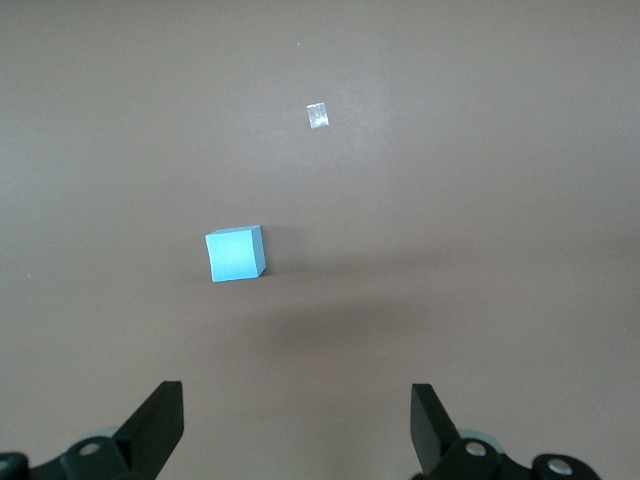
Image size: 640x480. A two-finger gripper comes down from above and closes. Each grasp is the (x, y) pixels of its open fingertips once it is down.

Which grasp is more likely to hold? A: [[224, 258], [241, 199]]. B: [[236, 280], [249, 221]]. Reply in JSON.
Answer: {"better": "B", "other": "finger_hits_object"}

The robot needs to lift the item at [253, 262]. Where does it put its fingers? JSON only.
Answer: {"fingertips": [[237, 282], [238, 219]]}

